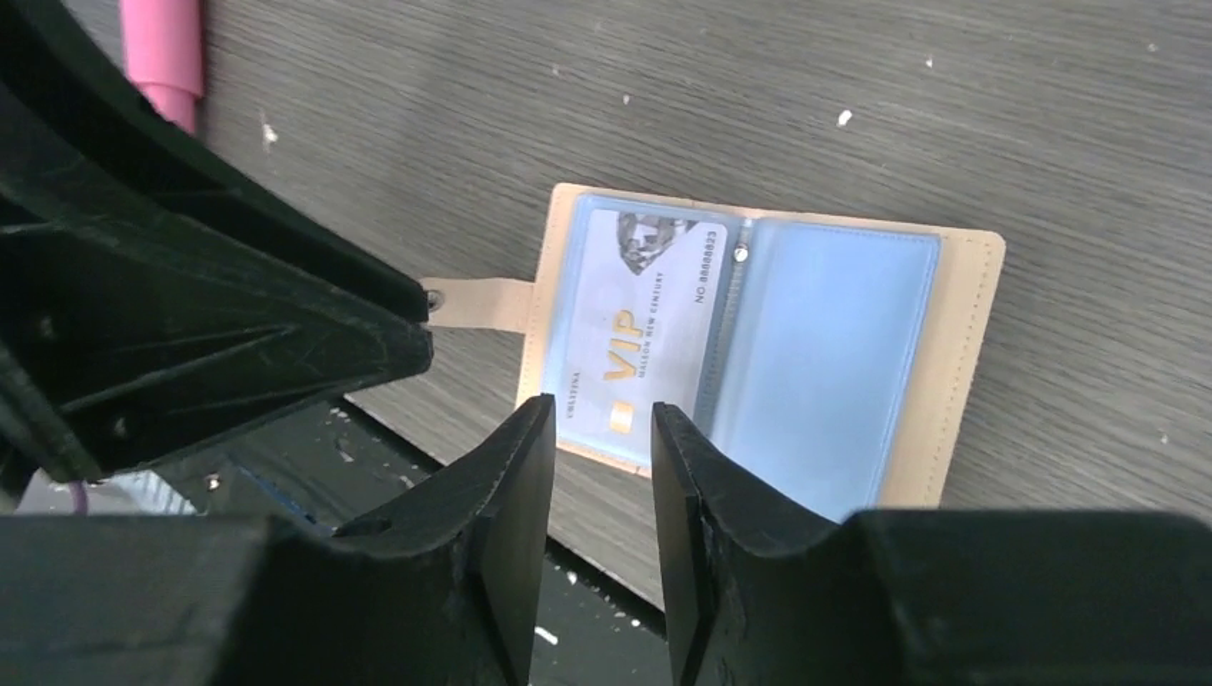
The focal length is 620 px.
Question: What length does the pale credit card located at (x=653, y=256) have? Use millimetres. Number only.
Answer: 91

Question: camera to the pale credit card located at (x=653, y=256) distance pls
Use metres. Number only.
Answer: 0.22

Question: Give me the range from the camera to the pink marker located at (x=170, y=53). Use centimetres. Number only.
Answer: 31

